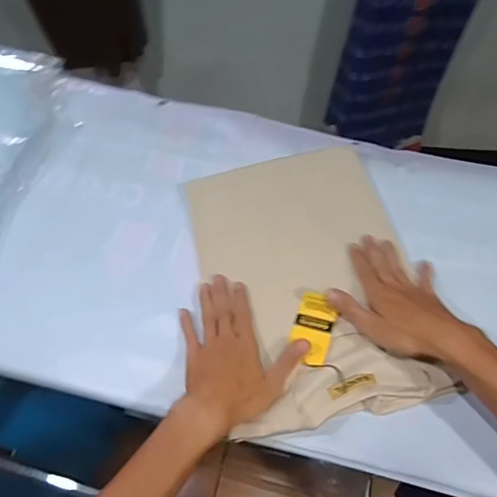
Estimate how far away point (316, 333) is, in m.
0.510
